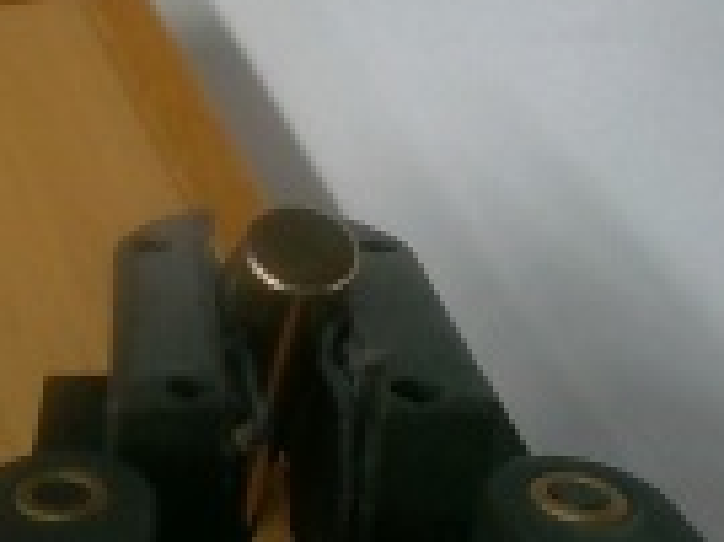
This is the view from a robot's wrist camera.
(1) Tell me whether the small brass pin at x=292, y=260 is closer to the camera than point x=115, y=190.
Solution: yes
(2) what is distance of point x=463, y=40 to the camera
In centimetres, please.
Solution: 14.8 cm
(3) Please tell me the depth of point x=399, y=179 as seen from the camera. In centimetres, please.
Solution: 14.4 cm
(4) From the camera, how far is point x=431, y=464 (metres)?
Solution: 0.074 m
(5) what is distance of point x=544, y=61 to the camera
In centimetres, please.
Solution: 14.3 cm
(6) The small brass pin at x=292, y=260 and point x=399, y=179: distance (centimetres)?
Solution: 6.3 cm
